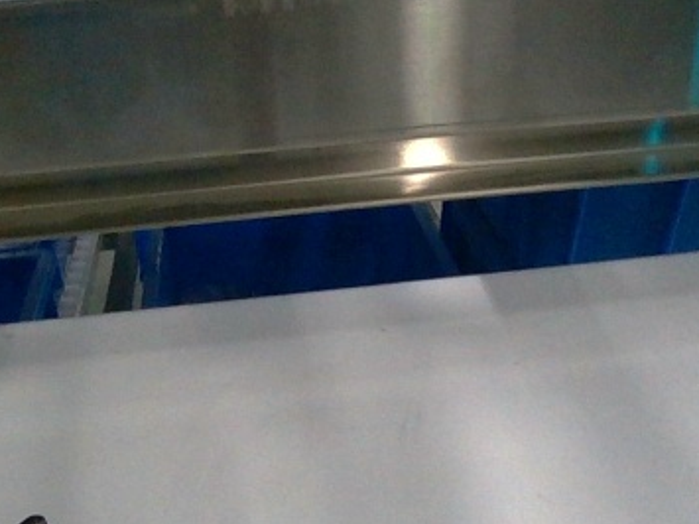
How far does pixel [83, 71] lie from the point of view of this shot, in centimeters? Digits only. 32.0
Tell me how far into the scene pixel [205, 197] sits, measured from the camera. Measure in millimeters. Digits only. 359
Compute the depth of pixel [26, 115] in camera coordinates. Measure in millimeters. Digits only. 325
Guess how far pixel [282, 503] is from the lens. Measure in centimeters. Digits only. 34.0
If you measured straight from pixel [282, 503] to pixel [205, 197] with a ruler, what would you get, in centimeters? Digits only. 13.9
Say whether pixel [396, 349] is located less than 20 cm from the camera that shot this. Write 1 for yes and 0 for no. 0
